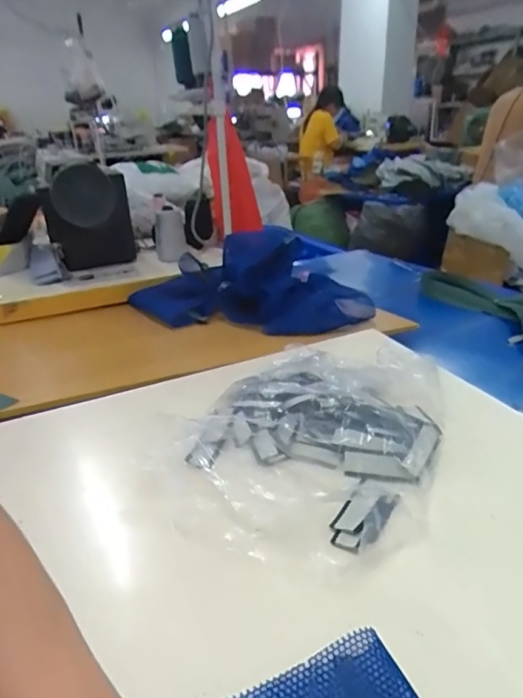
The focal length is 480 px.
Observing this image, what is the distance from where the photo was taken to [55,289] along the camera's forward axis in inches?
38.24

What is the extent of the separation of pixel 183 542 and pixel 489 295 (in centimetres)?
88.8

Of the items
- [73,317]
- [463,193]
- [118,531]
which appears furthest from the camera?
[463,193]

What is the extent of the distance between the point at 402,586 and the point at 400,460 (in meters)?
0.114

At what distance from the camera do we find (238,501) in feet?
1.300

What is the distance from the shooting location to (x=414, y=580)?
34.8cm

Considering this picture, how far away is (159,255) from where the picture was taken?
3.602 ft

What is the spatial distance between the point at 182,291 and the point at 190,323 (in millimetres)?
127

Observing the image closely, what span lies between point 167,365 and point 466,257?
69.97 inches

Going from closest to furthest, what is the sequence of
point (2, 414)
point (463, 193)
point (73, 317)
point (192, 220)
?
point (2, 414) → point (73, 317) → point (192, 220) → point (463, 193)

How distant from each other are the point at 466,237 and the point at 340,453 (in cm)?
181.8

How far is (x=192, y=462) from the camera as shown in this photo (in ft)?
1.500

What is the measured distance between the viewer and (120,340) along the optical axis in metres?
0.783

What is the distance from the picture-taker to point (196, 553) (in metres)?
0.377

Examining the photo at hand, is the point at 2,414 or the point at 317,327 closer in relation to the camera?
the point at 2,414

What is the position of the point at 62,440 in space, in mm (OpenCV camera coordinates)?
(-223, 102, 543)

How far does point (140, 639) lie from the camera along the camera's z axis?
33.6 centimetres

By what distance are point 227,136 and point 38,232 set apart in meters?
0.493

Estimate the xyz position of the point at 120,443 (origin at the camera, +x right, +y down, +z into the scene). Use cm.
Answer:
(-15.0, 10.0, 51.6)

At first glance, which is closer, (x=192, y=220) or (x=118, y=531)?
(x=118, y=531)

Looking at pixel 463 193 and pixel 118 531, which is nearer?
pixel 118 531

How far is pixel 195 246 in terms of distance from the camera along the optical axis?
113.2 centimetres

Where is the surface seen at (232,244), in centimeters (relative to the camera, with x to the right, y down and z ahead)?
(-5.0, -17.8, 82.9)
